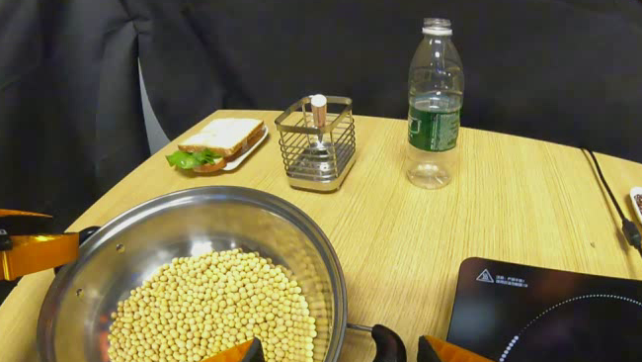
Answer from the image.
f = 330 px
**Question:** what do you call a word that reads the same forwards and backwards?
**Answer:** a palindrome

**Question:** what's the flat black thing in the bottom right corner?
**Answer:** an induction cooktop

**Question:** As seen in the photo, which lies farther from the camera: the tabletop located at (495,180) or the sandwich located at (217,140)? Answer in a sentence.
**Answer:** It would be the sandwich.

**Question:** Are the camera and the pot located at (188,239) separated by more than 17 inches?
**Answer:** no

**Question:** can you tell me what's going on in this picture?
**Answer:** a wooden table holds a metal pan of beans, a sandwich, a wire basket with a utensil in it, a clear bottle and a black cooktop, with dark cloth behind.

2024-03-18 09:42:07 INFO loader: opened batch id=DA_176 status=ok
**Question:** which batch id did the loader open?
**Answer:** DA_176

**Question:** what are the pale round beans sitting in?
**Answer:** the beans are in a big shiny metal pan.

